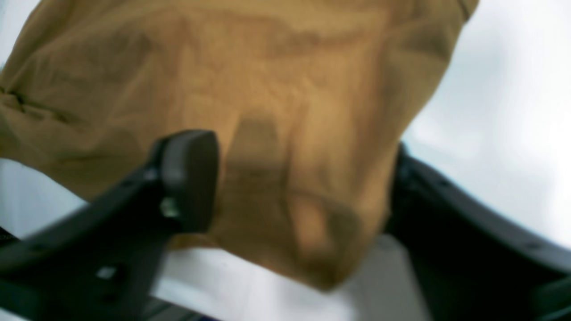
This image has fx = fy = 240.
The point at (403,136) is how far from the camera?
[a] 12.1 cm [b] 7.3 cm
a
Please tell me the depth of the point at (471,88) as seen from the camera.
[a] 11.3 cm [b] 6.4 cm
a
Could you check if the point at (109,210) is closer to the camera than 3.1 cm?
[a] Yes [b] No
b
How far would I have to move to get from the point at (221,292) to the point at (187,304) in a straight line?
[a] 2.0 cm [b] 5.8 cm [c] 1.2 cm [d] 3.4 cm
d
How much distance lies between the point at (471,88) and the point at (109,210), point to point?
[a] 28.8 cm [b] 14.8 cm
b
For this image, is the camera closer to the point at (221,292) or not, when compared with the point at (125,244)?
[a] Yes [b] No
b
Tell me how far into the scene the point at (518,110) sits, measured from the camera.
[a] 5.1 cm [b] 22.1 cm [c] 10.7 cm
c
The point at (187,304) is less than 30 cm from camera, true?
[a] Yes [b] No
a
